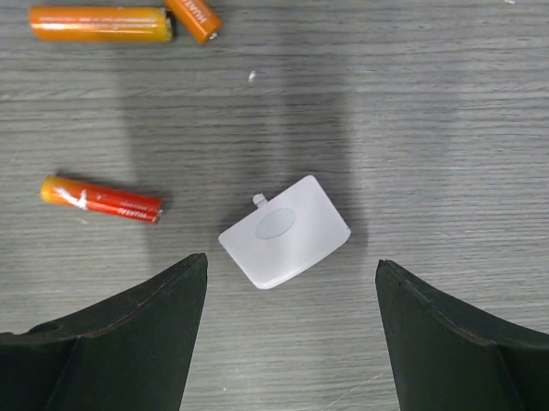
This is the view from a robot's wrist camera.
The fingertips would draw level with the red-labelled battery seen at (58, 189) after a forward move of 0.012 m.
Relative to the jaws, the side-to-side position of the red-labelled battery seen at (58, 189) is 0.086 m to the left.
